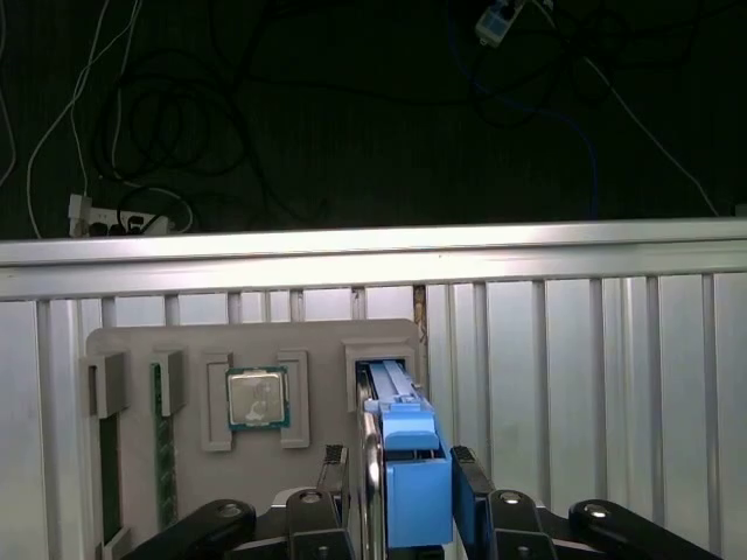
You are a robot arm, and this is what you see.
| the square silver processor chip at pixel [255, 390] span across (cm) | 3.3 |
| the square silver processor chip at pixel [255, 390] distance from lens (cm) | 27.3 |
